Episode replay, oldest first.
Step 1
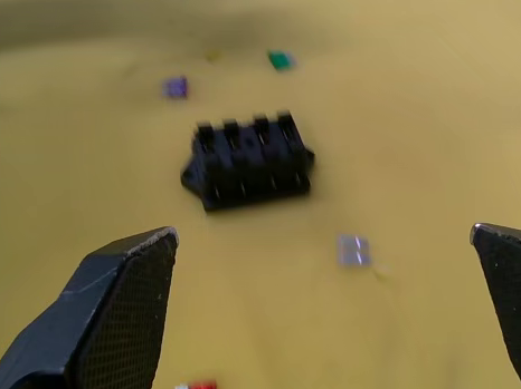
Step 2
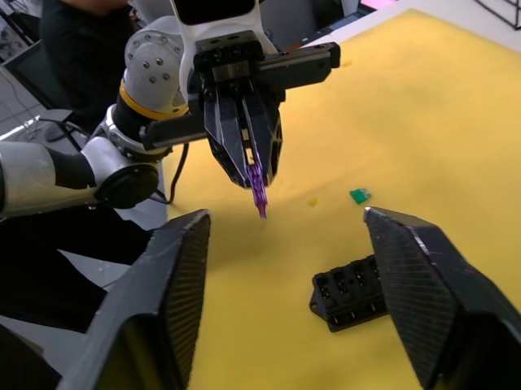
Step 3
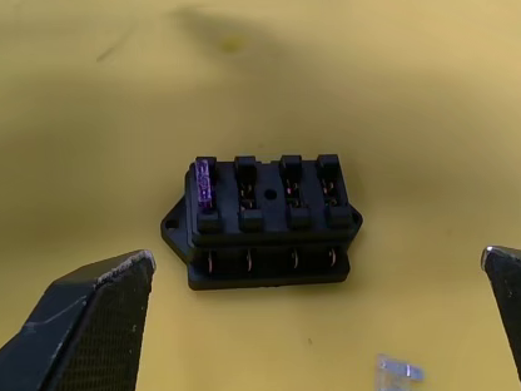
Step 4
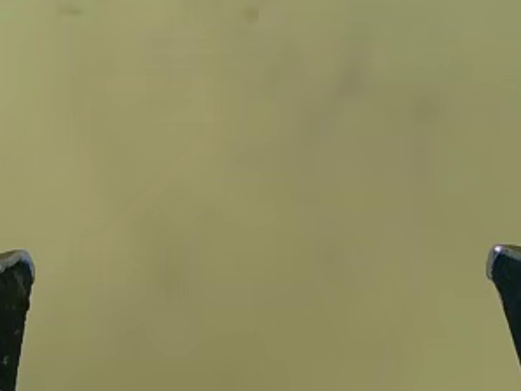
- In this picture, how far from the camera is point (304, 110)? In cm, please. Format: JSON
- {"value_cm": 19.2}
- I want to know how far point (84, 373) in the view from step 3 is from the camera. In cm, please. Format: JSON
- {"value_cm": 6.7}
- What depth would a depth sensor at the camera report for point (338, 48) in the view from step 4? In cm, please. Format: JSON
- {"value_cm": 19.6}
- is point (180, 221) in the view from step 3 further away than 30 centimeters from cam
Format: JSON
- {"value": false}
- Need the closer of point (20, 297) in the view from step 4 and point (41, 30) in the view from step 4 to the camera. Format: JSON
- {"value": "point (20, 297) in the view from step 4"}
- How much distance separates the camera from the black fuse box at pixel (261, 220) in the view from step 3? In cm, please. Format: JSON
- {"value_cm": 17.9}
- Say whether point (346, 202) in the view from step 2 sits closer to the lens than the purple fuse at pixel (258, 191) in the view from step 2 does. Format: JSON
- {"value": false}
